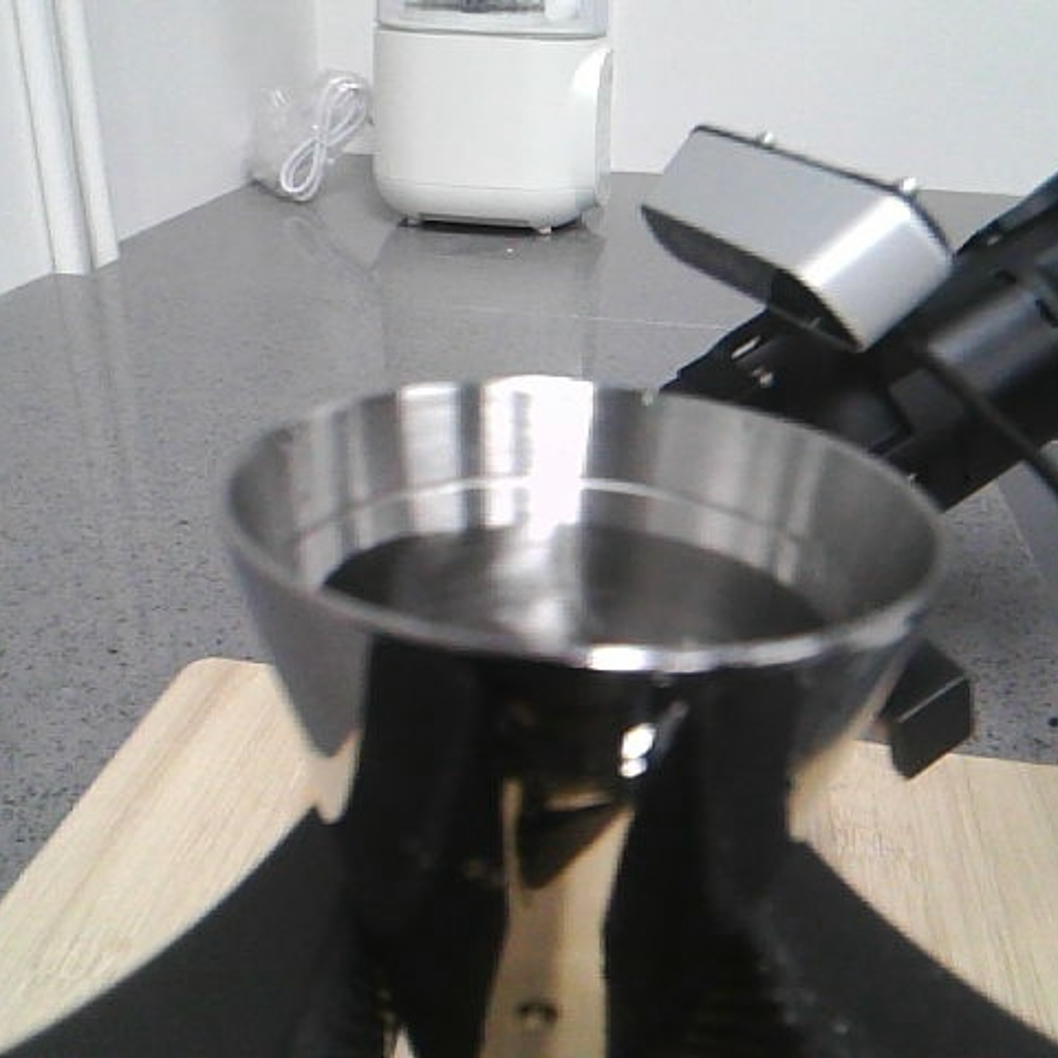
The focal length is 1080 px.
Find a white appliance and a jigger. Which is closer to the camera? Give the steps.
White appliance: at (492, 89), depth ~ 88.5 cm
Jigger: at (587, 627), depth ~ 12.5 cm
Depths: 12.5 < 88.5
Closer: jigger
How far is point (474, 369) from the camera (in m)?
0.645
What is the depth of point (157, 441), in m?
0.530
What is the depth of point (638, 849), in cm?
7.2
